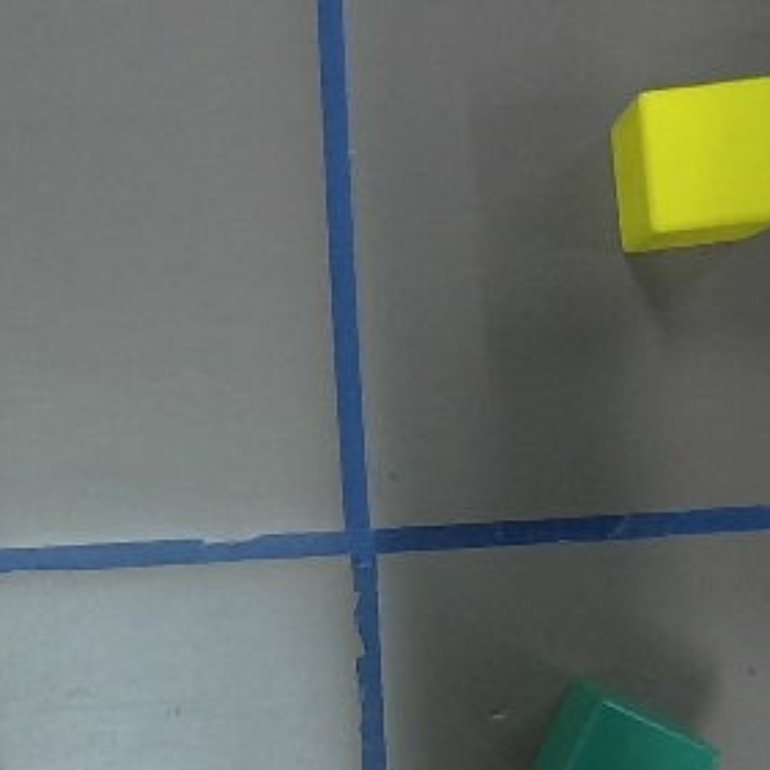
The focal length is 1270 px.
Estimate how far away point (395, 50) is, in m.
0.491
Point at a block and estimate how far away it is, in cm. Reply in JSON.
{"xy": [700, 157], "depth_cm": 44.3}
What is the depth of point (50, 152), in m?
0.497
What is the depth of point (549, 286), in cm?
49.8
